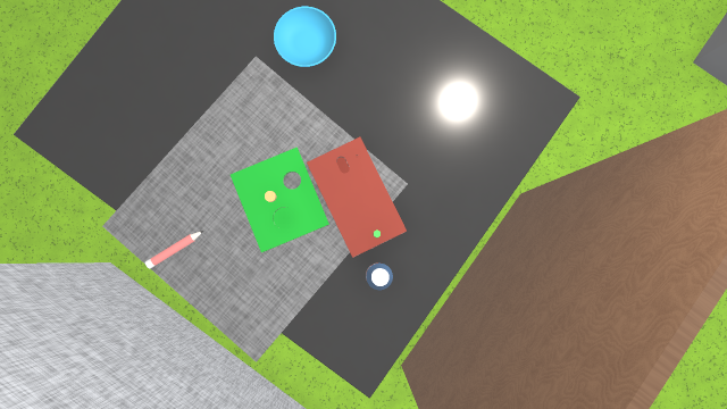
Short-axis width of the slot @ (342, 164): 1.8 centimetres
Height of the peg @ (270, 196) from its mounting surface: 1.1 centimetres
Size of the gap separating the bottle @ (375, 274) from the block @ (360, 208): 2.7 centimetres
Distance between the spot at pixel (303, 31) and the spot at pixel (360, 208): 36.9 centimetres
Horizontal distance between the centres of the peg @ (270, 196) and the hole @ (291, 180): 5.0 centimetres
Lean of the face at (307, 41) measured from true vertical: 90°
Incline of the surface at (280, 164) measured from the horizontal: 0°
